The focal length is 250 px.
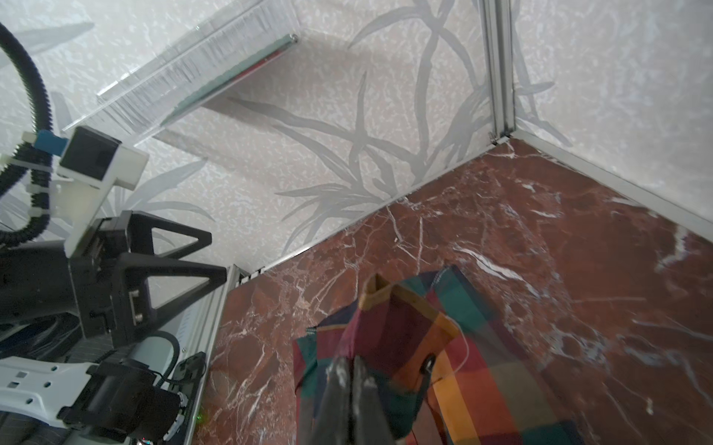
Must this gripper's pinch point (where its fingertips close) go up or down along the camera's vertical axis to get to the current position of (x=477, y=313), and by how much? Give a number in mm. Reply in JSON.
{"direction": "down", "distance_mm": 52}

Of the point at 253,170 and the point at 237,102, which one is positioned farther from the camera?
the point at 253,170

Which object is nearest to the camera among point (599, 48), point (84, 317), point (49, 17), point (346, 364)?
point (346, 364)

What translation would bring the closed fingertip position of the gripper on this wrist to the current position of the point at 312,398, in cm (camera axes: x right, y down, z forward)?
(-4.5, 16.4, 23.5)

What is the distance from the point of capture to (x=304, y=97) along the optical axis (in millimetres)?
475

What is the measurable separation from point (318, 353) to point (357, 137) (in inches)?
15.49

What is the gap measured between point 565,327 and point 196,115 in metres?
0.625

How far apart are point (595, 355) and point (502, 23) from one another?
1.559 ft

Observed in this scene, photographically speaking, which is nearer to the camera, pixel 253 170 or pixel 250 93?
pixel 250 93

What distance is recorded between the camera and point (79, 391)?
1.068ft

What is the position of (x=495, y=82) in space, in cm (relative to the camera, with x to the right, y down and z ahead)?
(28.5, -25.5, 48.2)

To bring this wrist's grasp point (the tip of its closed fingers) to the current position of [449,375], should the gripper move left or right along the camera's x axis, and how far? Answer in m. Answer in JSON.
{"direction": "right", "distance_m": 0.110}

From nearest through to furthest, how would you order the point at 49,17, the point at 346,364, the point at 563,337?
the point at 346,364 < the point at 563,337 < the point at 49,17

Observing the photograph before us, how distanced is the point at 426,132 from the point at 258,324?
51.3 centimetres

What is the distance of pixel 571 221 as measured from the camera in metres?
0.340

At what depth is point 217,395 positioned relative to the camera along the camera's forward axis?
1.389ft

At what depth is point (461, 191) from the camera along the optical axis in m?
0.470

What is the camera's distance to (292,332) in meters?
0.438

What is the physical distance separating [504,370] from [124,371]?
49.0 centimetres

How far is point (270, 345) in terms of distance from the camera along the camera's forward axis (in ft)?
1.447

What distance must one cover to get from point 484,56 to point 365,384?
588mm

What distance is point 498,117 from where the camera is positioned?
1.721 ft

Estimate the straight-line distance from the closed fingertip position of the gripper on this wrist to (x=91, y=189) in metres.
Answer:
0.235

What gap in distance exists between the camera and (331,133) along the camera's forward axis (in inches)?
20.51

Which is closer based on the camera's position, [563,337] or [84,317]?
[84,317]

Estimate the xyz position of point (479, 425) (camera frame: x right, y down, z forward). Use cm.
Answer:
(12.7, 18.1, 24.0)

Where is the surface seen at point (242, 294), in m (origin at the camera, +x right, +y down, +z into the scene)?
(-0.240, 0.151, 0.574)
